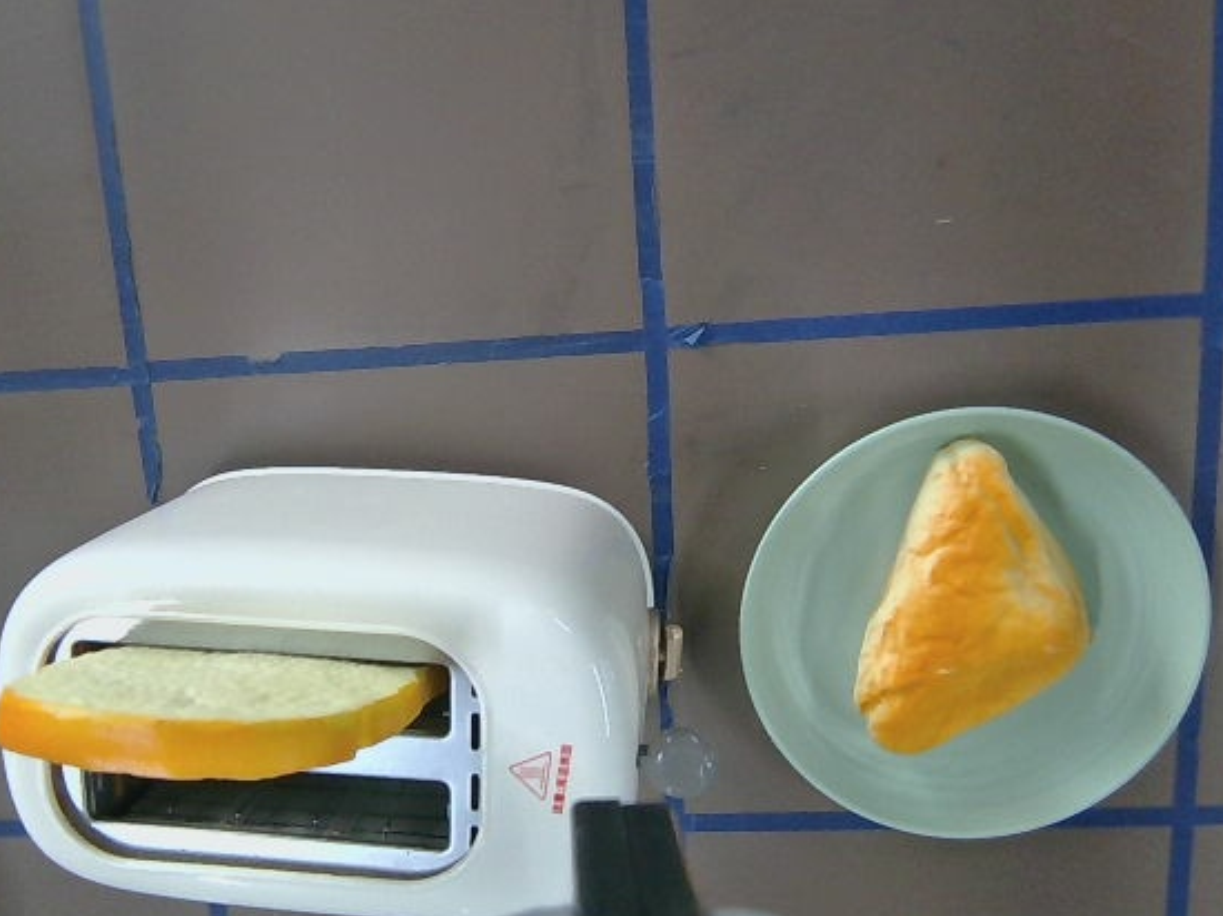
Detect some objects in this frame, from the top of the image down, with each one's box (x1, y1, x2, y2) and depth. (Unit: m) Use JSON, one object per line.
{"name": "light green plate", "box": [740, 407, 1210, 838], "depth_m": 0.449}
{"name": "bread slice", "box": [854, 438, 1092, 754], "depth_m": 0.411}

